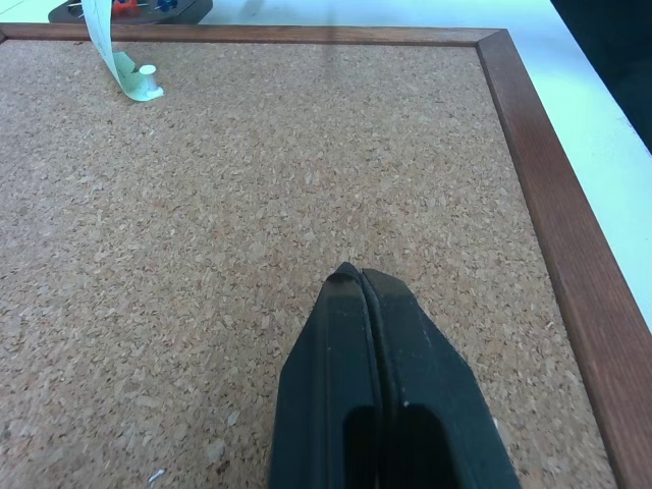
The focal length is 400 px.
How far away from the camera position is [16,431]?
0.087m

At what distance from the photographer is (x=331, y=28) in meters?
0.218

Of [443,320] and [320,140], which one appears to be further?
[320,140]

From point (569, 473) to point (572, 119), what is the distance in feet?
0.470

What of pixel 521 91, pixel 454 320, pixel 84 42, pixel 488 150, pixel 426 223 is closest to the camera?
pixel 454 320

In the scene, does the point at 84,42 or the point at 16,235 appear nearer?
the point at 16,235

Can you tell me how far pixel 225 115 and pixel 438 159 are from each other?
3.47 inches

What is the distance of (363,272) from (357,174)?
54 mm

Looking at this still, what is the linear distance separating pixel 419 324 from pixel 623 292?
0.067 m

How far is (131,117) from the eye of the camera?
6.64 inches

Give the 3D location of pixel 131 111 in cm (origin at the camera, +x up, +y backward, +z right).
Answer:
(5.9, -17.2, -8.3)

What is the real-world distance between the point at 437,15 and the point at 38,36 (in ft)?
0.774

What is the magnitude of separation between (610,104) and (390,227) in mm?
131

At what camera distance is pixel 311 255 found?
0.383ft

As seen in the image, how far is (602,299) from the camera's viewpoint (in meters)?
0.103

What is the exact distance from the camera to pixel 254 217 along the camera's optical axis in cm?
12.7

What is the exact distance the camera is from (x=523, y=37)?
0.224m

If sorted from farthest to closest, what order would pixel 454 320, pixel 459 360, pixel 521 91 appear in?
1. pixel 521 91
2. pixel 454 320
3. pixel 459 360

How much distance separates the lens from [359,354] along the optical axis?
0.065 m

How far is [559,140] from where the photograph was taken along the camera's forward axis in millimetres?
159

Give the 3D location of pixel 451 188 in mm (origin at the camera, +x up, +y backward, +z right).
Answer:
(19, -133, 42)

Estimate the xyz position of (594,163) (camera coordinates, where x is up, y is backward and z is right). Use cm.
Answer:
(3.1, -14.8, 10.0)

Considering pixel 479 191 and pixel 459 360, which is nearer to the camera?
pixel 459 360
